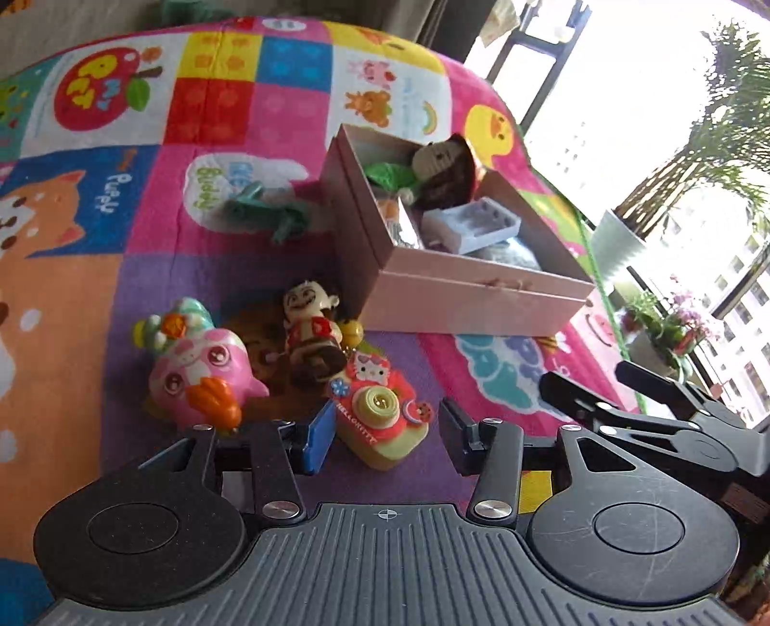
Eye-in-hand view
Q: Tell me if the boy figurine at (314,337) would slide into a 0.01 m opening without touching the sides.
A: no
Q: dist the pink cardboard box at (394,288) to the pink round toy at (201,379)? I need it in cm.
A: 12.0 cm
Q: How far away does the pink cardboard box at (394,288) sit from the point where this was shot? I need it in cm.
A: 21.1 cm
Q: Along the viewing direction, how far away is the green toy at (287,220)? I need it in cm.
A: 24.9 cm
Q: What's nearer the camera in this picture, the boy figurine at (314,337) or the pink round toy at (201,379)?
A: the pink round toy
